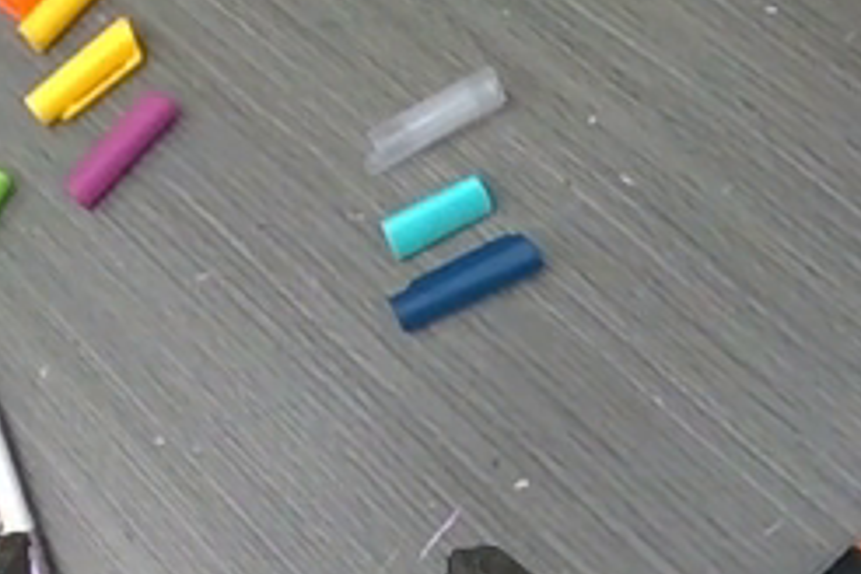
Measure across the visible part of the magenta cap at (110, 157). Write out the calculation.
Physical span ≈ 4.1 cm
Endpoints: (75, 196), (166, 99)
Span in the image = √((166 - 75)² + (196 - 99)²) = 133 px
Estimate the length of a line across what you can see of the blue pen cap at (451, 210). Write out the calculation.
Physical span ≈ 3.0 cm
Endpoints: (391, 240), (488, 192)
Span in the image = √((488 - 391)² + (240 - 192)²) = 108 px
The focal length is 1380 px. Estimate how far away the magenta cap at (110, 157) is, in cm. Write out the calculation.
Distance from the camera = focal length × physical span / span in the image = 1380 × 4.1 / 133 = 42.5 cm
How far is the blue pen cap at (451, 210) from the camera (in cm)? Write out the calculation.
Distance from the camera = focal length × physical span / span in the image = 1380 × 3.0 / 108 = 38.3 cm
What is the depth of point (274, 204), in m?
0.409
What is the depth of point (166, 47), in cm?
43.8
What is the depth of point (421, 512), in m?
0.366
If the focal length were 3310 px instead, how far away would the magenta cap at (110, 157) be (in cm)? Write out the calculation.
Distance from the camera = focal length × physical span / span in the image = 3310 × 4.1 / 133 = 102.0 cm
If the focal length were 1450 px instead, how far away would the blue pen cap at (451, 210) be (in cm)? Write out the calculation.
Distance from the camera = focal length × physical span / span in the image = 1450 × 3.0 / 108 = 40.3 cm
